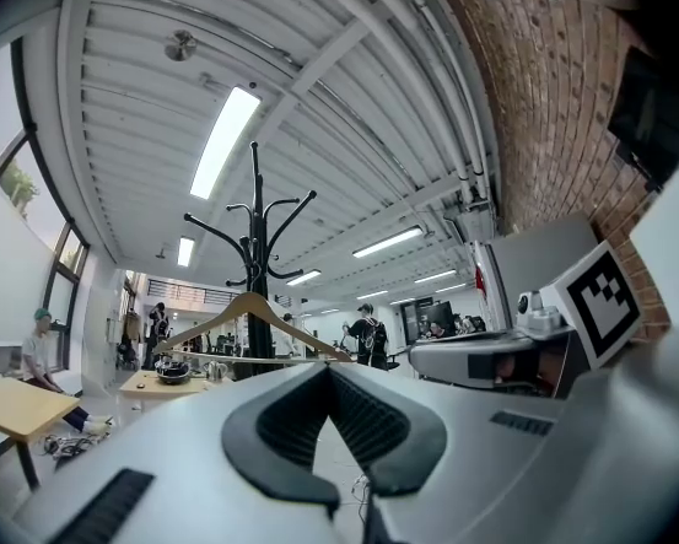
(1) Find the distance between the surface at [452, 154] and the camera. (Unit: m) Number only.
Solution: 1.39
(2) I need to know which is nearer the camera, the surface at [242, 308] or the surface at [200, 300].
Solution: surface at [242, 308]
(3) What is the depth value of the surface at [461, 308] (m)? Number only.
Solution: 4.06
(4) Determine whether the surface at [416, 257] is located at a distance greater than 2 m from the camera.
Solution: Yes
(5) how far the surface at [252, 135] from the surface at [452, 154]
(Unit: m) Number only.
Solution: 1.78
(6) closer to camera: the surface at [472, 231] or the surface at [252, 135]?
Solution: surface at [252, 135]
